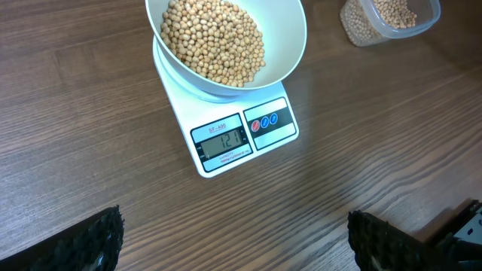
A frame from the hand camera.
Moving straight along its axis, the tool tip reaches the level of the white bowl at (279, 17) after two hundred fifty-nine millimetres.
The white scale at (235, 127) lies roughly two hundred eighteen millimetres from the fingertips.
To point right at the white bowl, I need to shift forty-six millimetres right and seventy-one millimetres up.
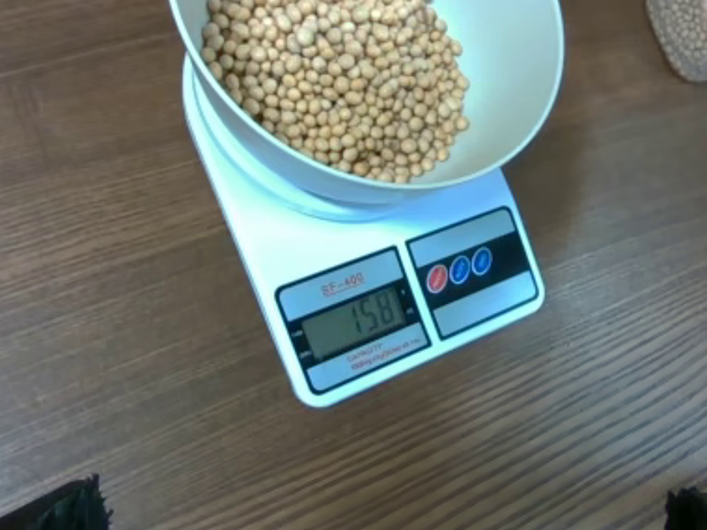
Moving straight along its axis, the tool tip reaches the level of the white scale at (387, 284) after two hundred eleven millimetres.
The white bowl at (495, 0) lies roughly two hundred seventy-six millimetres from the fingertips.
